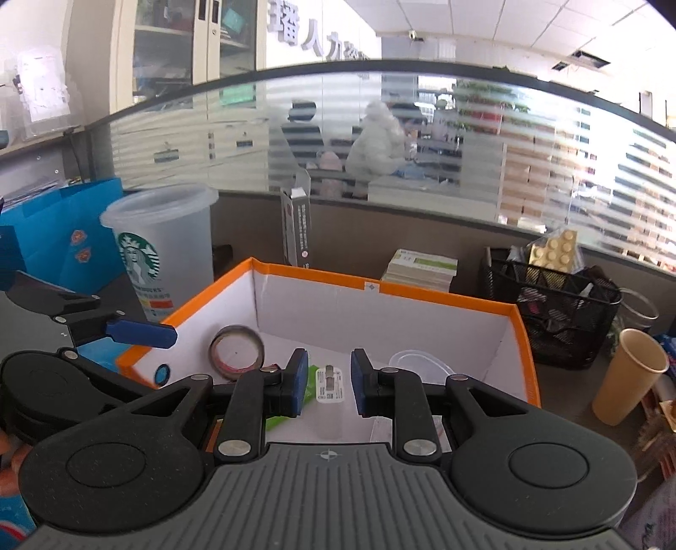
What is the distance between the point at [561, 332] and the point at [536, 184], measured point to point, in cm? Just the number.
20.0
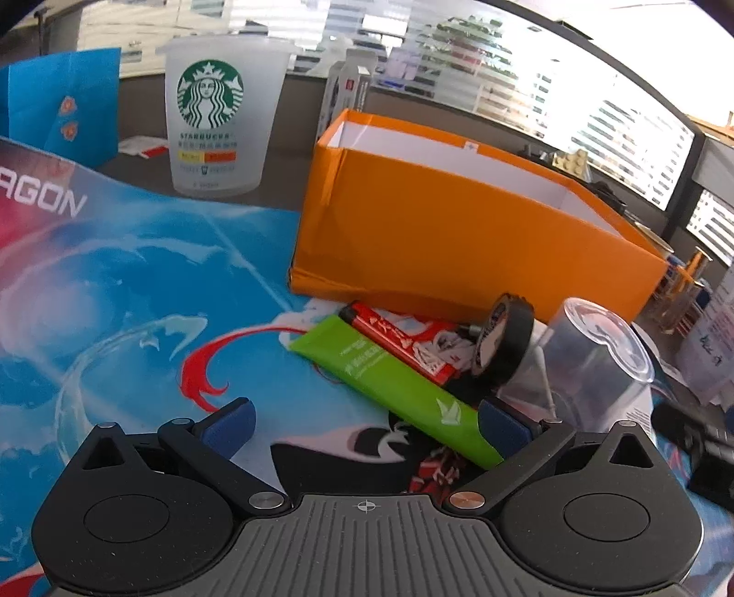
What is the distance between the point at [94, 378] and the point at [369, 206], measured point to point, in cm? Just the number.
18.7
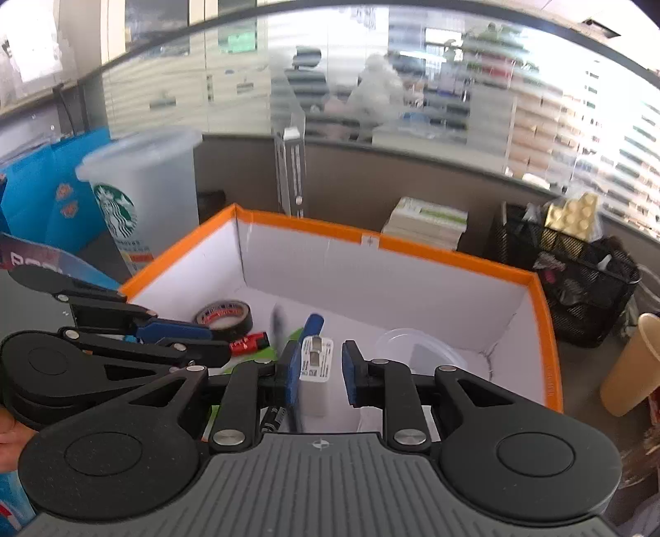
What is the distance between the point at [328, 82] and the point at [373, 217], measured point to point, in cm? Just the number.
20.6
